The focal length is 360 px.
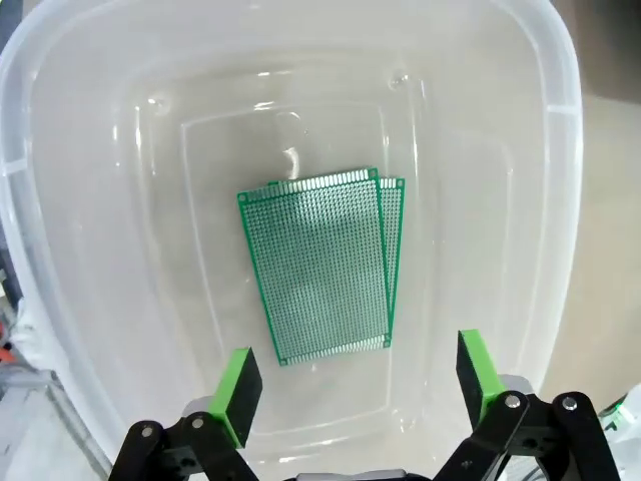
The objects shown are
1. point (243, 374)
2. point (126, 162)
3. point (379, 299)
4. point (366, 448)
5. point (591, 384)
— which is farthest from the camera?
point (591, 384)

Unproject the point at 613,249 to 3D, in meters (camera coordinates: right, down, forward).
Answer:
(0.299, 0.003, 0.285)

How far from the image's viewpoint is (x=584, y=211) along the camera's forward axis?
10.23 inches

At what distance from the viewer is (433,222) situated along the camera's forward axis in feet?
0.746

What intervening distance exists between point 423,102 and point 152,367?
246mm

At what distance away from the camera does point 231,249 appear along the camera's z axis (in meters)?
0.208

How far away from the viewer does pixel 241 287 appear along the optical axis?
0.711 feet

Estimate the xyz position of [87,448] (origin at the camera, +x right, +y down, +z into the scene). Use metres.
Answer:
(-0.208, 0.180, 0.239)

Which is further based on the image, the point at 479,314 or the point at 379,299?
the point at 379,299

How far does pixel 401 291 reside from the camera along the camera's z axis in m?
0.240

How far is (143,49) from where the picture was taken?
15.6 centimetres

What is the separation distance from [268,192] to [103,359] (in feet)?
0.403

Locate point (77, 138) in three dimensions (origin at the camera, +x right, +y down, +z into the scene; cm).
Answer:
(-10.6, -4.7, 12.9)

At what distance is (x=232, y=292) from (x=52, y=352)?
124mm

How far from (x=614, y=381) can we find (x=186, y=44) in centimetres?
63.3

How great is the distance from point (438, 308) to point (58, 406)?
311 millimetres

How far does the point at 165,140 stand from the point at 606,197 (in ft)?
1.180

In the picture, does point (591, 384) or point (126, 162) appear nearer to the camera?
point (126, 162)

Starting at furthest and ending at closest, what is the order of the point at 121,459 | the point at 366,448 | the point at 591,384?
the point at 591,384 > the point at 366,448 > the point at 121,459

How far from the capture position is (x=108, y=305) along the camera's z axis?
20.3 centimetres

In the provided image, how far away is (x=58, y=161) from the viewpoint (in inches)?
4.37

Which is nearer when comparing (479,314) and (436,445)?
(479,314)

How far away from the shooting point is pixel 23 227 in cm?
8.9
